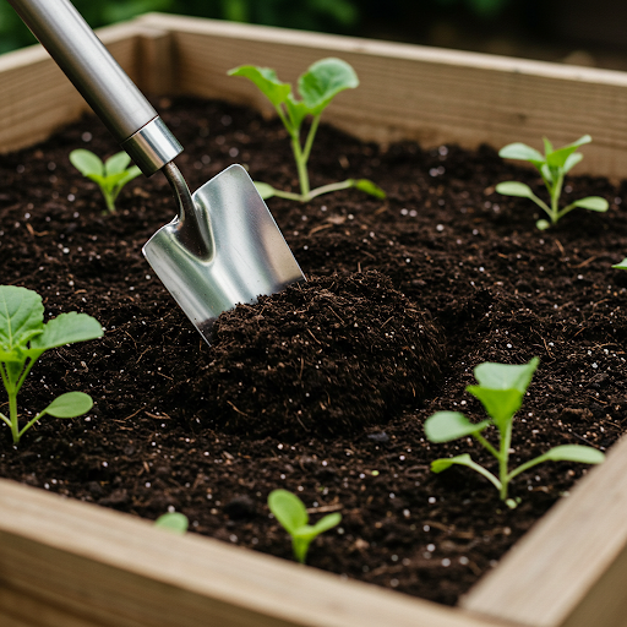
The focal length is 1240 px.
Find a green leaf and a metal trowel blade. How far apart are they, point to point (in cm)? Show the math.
Green leaf: pixel (67, 331), depth ≈ 65.9 cm
Metal trowel blade: pixel (223, 251), depth ≈ 80.1 cm
Difference in the image plane ≈ 8.8 cm
Depth difference = 80.1 - 65.9 = 14.2 cm
Distance = √(difference in the image plane² + depth difference²) = √(8.8² + 14.2²) = 16.7 cm
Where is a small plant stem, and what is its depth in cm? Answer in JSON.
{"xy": [505, 459], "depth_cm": 64.0}
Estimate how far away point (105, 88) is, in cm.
74.5
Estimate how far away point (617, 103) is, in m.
0.966
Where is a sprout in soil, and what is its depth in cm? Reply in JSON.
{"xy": [501, 415], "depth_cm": 62.7}
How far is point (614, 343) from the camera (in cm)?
78.5
